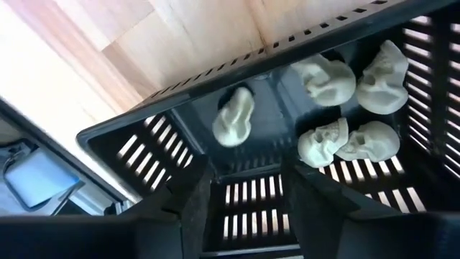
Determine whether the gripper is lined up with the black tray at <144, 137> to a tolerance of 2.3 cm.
No
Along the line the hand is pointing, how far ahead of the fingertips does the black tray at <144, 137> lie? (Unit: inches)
0.8 in forward.
